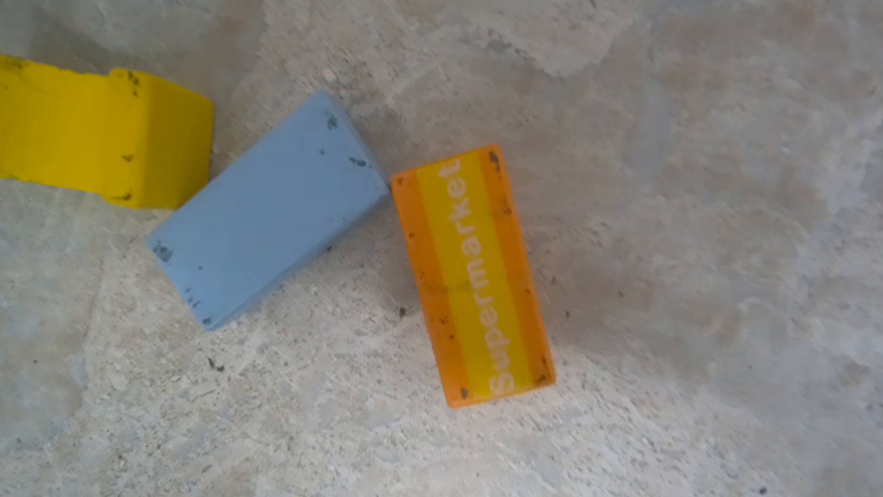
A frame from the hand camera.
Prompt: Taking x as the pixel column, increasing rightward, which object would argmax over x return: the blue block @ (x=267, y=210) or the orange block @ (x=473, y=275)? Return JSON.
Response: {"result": "the orange block"}

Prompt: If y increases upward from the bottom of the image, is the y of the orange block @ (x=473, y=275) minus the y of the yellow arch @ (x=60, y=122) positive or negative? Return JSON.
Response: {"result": "negative"}

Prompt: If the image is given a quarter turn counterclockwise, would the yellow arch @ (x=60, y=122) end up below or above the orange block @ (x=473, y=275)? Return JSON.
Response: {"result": "below"}

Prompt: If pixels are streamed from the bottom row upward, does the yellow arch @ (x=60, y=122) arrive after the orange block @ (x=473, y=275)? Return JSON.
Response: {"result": "yes"}

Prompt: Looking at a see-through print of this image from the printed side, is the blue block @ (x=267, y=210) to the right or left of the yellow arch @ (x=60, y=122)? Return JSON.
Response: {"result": "right"}

